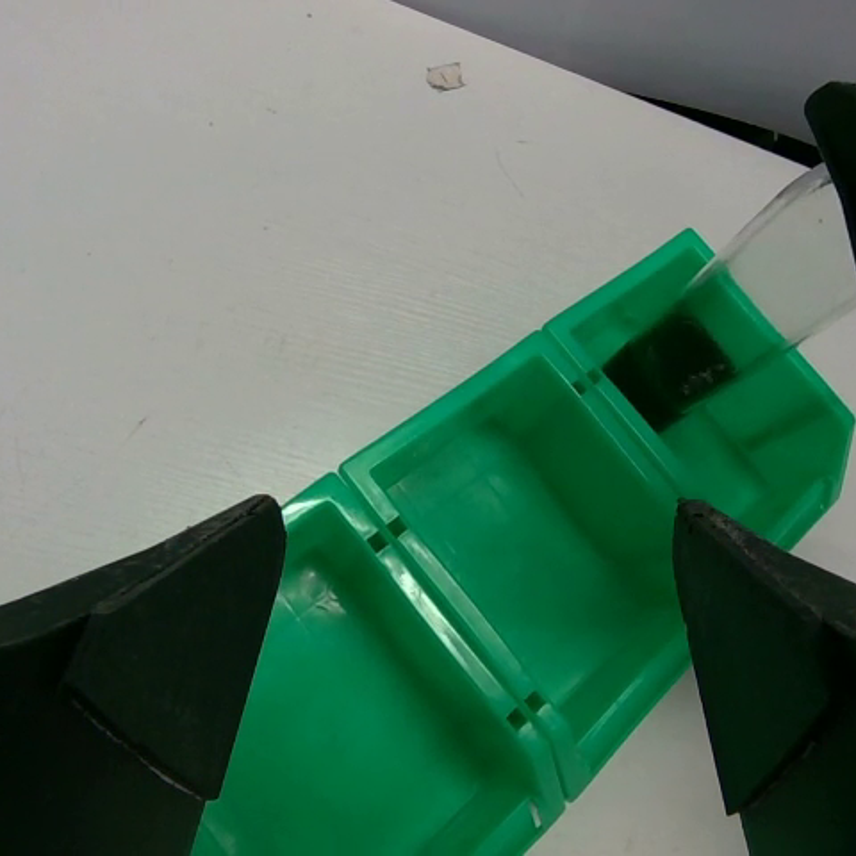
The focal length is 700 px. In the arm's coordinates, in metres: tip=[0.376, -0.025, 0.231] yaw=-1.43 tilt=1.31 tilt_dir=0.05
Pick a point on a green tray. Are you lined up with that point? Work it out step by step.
Green tray: at (475, 632)
Spot straight below the gripper: (348, 636)
Offset right in the picture ~ 0.041 m
Offset up in the picture ~ -0.005 m
Picture right, in the arm's axes = (cos(yaw), sin(yaw)) = (cos(-1.43), sin(-1.43)) = (0.140, -0.990)
Picture up, in the arm's axes = (-sin(yaw), cos(yaw)) = (0.990, 0.140)
Move = offset right * picture right + offset up * picture up = 0.041 * (0.140, -0.990) + (-0.005) * (0.990, 0.140) = (0.001, -0.041) m
New position = tip + move = (0.376, -0.025) + (0.001, -0.041) = (0.377, -0.066) m
Distance to move = sqrt(0.001**2 + (-0.041)**2) = 0.041 m
Lined up (within 0.02 m)? 0.041 >= 0.02, so no
